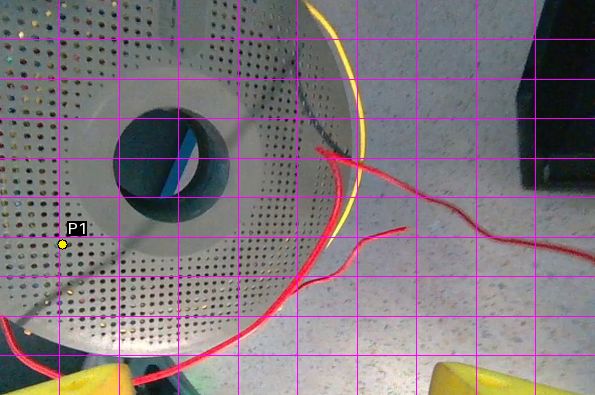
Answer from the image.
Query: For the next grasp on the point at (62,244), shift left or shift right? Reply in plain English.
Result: Confirmed: left.
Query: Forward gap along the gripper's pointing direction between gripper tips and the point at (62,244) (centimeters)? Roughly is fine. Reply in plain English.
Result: 8 centimeters forward.
